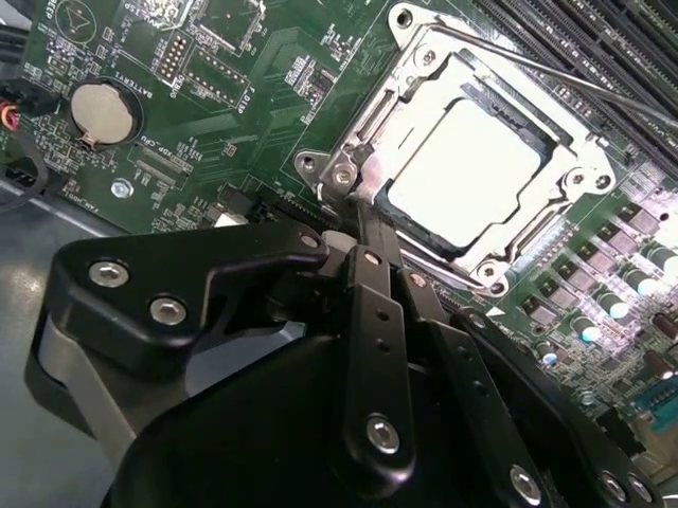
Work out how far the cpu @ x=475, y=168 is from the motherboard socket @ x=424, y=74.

~0.037 m

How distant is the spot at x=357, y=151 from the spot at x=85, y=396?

~0.109 m

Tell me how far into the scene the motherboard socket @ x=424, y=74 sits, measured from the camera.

~0.135 m

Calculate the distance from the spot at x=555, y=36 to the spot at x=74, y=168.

~0.174 m

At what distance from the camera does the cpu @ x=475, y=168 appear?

~0.147 m

